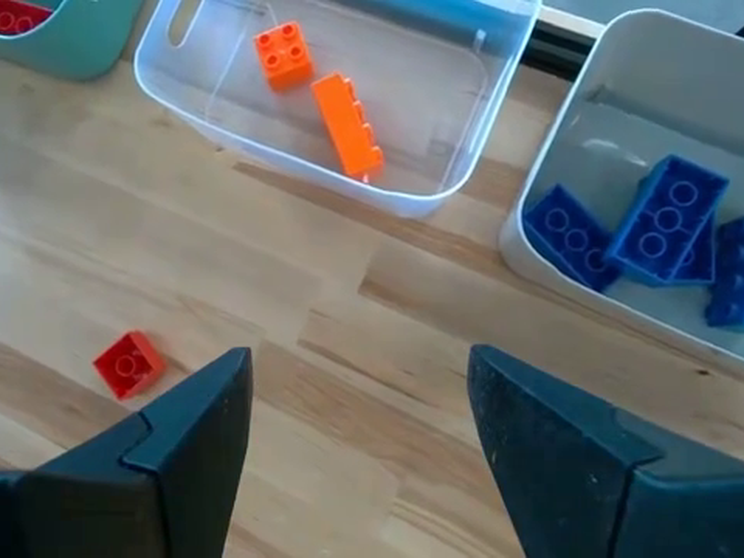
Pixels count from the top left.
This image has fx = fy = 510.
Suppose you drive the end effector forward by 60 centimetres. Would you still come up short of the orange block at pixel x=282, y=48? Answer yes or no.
No
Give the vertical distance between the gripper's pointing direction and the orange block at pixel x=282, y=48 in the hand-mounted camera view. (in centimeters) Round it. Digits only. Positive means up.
+8
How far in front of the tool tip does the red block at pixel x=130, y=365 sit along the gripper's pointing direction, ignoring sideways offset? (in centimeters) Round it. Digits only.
19
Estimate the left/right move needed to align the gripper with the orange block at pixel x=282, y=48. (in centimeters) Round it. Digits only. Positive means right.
-3
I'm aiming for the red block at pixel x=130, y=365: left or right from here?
left
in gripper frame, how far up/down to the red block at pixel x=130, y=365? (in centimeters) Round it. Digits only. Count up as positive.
-11
